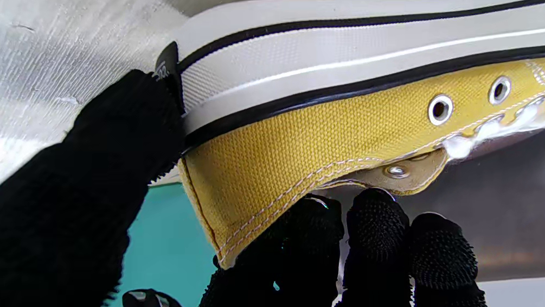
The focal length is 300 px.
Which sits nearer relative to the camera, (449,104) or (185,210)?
(449,104)

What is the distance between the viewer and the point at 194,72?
0.303 feet

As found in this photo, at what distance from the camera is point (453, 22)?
106 millimetres

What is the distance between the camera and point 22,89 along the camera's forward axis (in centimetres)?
15.0

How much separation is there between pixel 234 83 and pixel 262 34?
0.02 metres

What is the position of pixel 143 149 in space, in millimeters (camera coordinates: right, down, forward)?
(-30, -1, 72)

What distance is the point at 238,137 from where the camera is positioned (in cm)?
9.1

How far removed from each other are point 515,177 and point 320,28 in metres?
0.48

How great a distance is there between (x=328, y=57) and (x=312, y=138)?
0.03 m

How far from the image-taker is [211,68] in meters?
0.09

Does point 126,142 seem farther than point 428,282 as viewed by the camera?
No

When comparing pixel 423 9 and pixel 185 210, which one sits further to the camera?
pixel 185 210

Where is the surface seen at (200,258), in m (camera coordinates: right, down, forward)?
(-0.076, 0.113, 0.318)

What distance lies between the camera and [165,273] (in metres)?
0.31

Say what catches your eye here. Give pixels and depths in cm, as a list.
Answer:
- white rubber sole [361, 47]: 9.6 cm

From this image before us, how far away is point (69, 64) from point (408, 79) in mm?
143

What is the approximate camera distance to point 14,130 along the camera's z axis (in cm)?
18.6

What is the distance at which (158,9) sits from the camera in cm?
11.7
